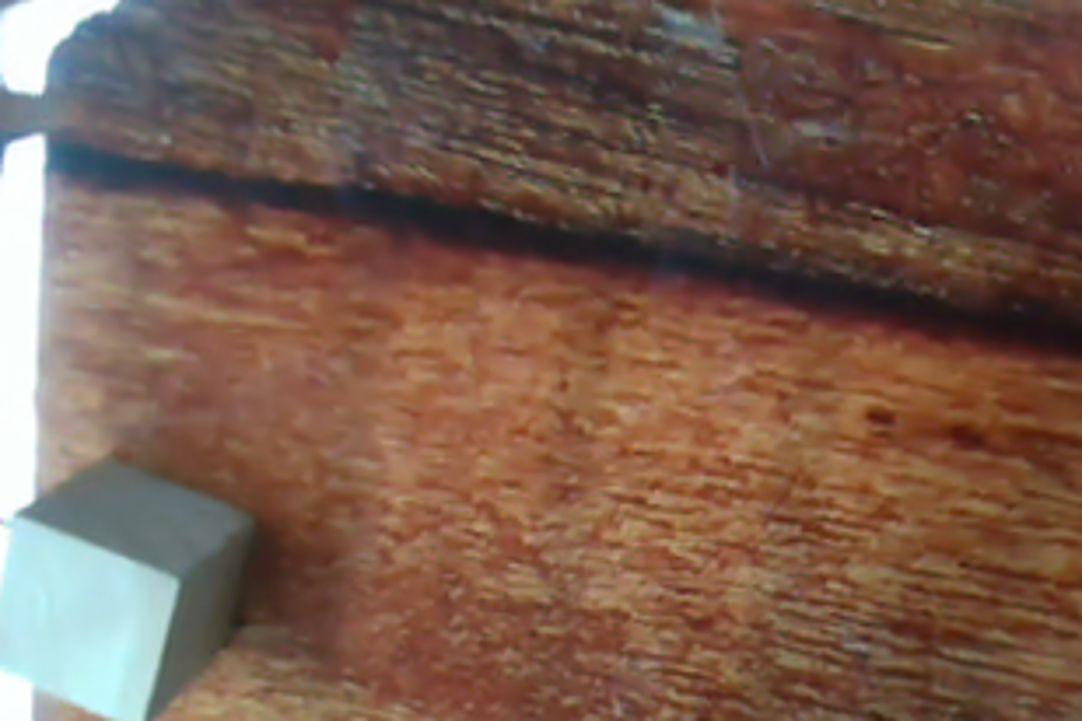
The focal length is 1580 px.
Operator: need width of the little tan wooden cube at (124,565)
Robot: 40 mm.
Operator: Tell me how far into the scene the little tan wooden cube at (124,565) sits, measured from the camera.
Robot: 258 mm.
